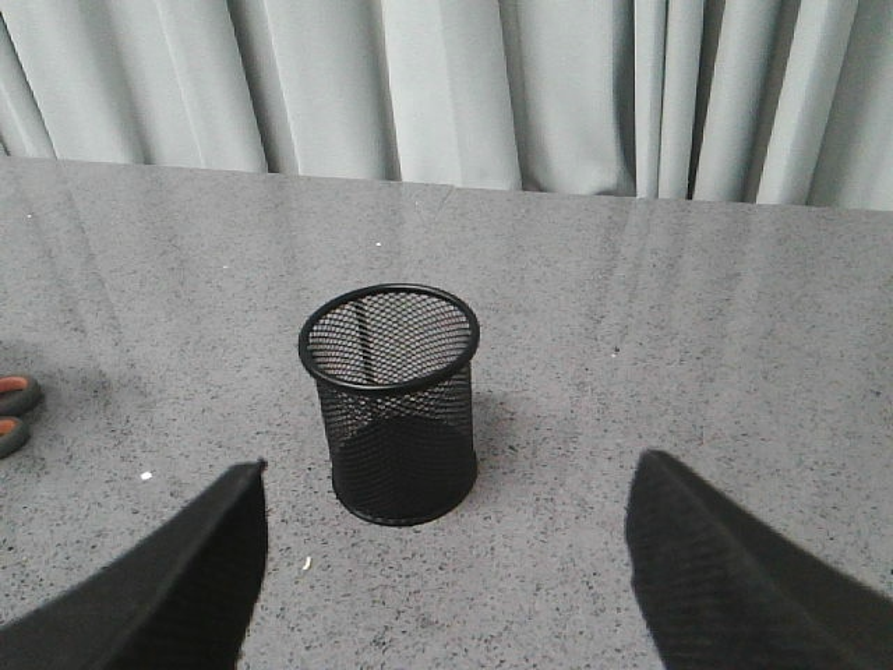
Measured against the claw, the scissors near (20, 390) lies left.
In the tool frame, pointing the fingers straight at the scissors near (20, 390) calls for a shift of 11in to the left and 5in down.
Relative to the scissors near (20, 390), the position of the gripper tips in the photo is lower.
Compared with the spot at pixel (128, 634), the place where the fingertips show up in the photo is higher.
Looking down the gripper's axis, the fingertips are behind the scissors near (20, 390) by 12in.
